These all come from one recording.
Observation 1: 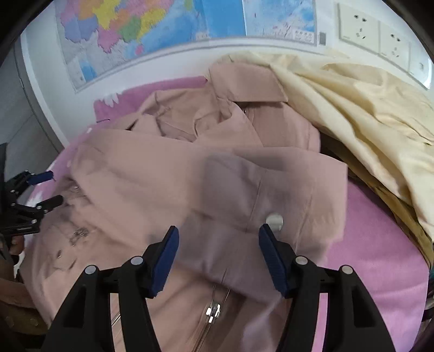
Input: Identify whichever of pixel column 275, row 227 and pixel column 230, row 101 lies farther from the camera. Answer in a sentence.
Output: Checking pixel column 275, row 227 against pixel column 230, row 101, the farther from the camera turns out to be pixel column 230, row 101.
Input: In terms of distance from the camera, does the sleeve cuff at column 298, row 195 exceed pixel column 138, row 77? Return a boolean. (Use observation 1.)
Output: False
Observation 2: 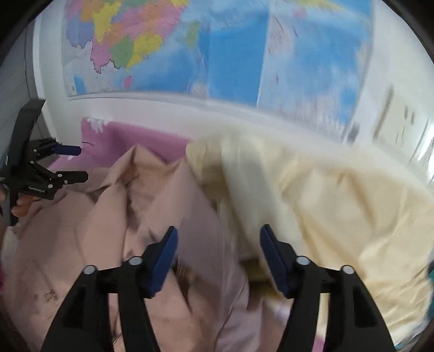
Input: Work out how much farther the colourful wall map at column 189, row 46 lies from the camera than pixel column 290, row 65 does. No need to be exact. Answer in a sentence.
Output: How much farther the colourful wall map at column 189, row 46 is than pixel column 290, row 65 from the camera: 26 mm.
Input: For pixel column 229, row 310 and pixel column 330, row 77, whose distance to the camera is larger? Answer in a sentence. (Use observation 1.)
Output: Of pixel column 229, row 310 and pixel column 330, row 77, the one with the larger depth is pixel column 330, row 77.
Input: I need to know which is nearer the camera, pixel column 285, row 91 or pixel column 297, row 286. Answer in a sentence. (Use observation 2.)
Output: Between pixel column 285, row 91 and pixel column 297, row 286, the one that comes first in depth is pixel column 297, row 286.
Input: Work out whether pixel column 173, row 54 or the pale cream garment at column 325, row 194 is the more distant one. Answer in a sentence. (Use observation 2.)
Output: Between pixel column 173, row 54 and the pale cream garment at column 325, row 194, the more distant from the lens is pixel column 173, row 54.
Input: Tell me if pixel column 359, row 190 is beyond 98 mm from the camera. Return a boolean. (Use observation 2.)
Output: True
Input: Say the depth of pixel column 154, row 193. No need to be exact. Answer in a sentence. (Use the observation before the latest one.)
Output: Pixel column 154, row 193 sits 166 mm from the camera.
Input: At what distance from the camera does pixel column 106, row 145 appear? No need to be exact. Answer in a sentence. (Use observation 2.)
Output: Seen from the camera, pixel column 106, row 145 lies at a depth of 432 mm.
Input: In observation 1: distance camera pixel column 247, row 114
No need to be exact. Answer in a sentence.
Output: The distance from the camera to pixel column 247, row 114 is 202 mm.
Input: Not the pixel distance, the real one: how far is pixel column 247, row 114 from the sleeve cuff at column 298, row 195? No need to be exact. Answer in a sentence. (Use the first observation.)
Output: The real-world distance between pixel column 247, row 114 and the sleeve cuff at column 298, row 195 is approximately 130 mm.
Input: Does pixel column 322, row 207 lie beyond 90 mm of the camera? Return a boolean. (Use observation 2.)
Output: True
